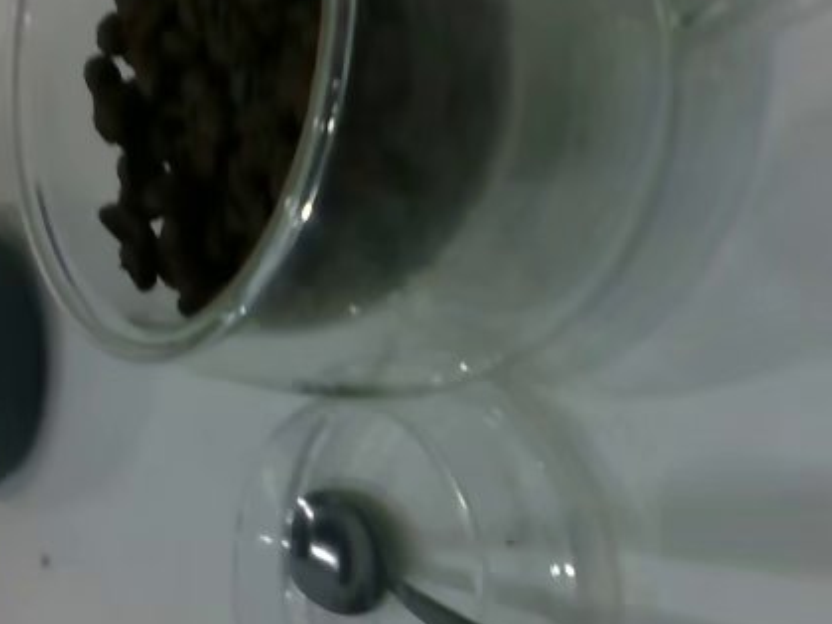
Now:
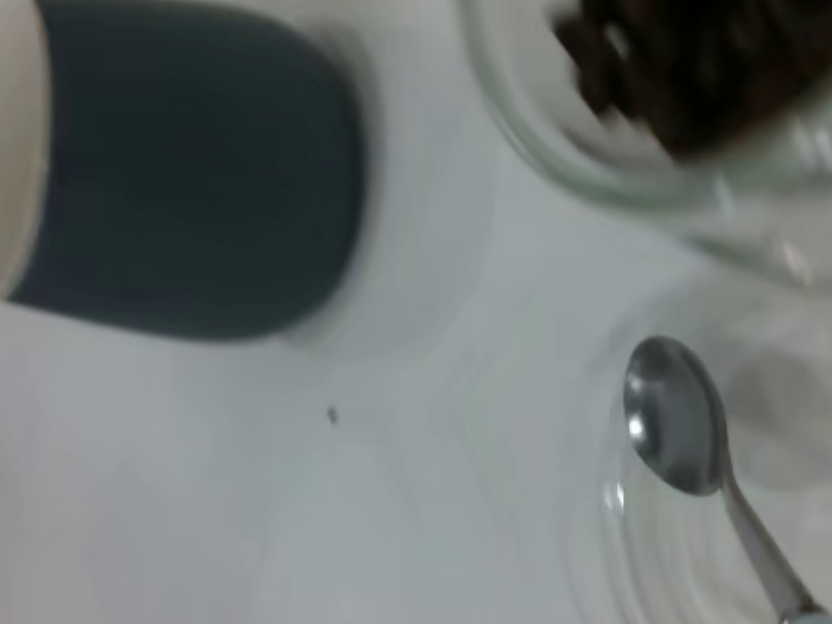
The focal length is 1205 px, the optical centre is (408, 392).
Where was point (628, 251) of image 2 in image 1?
[260, 379]
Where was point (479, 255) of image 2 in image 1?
[148, 397]
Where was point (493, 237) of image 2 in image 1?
[157, 380]
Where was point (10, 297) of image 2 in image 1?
out of view
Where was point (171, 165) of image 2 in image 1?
out of view
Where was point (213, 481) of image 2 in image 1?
out of view
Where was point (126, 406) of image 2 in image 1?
out of view
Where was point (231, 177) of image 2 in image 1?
out of view
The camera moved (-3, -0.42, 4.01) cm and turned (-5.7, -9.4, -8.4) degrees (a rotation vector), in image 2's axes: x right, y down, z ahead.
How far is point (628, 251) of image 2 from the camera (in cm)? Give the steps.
In image 1: (260, 379)
Lens distortion: small
Without the rotation = (260, 379) rotated by (5.7, 9.4, 8.4) degrees = (470, 252)
Shift in x = 470 - 628 = -158 px
Pixels from centre = 470 - 408 = 62 px
Depth = (focal length * move right - pixels from centre * move ahead) / shift = (1205 * (-3) - 62 * 4.01) / (-158) = (-3615 - 248.62) / (-158) = -3863.62 / (-158) = 24.5 cm
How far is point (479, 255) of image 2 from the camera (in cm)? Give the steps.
In image 1: (148, 397)
Lens distortion: small
Without the rotation = (148, 397) rotated by (5.7, 9.4, 8.4) degrees = (359, 255)
Shift in x = 359 - 479 = -120 px
Pixels from centre = 359 - 408 = -49 px
Depth = (focal length * move right - pixels from centre * move ahead) / shift = (1205 * (-3) - (-49) * 4.01) / (-120) = (-3615 - (-196.49)) / (-120) = -3418.51 / (-120) = 28.5 cm
